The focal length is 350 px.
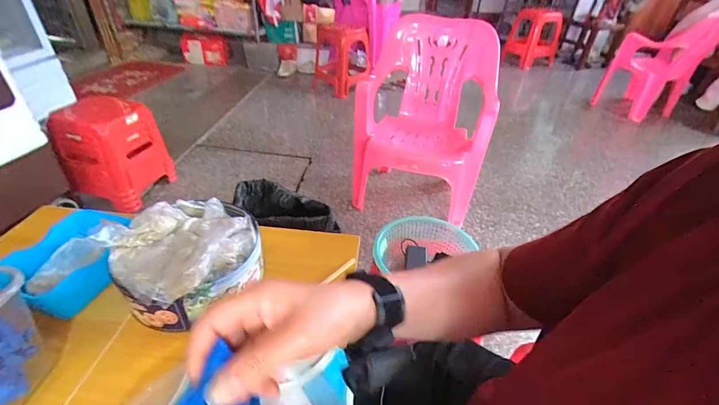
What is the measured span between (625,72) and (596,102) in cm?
21.4

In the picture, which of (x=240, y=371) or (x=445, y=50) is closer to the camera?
(x=240, y=371)

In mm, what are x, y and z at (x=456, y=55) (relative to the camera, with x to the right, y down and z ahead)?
(376, -569, 1360)

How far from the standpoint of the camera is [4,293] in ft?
1.078

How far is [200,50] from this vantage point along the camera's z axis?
2227 millimetres

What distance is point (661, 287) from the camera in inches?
8.40

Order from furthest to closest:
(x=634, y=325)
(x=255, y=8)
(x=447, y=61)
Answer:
1. (x=255, y=8)
2. (x=447, y=61)
3. (x=634, y=325)

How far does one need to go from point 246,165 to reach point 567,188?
1.425 m

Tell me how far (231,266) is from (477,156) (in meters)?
0.992

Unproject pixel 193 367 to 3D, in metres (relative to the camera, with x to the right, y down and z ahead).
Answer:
(-0.109, 0.108, 0.229)

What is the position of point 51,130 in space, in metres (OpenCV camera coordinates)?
(-0.984, -0.228, 1.119)

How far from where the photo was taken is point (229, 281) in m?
0.444

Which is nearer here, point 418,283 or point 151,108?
point 418,283

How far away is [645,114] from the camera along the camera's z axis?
2.055 metres

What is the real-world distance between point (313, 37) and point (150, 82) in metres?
0.967

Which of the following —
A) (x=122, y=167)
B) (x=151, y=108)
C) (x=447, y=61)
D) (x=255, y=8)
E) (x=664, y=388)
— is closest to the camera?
(x=664, y=388)

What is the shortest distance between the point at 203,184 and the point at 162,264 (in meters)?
1.096

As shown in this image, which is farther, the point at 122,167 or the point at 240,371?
the point at 122,167

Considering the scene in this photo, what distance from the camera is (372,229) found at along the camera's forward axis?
4.352 feet

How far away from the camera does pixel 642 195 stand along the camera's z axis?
0.247m

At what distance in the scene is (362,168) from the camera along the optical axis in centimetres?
135.5

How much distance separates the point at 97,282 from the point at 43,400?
13.0 cm

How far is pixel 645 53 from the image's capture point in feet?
6.616
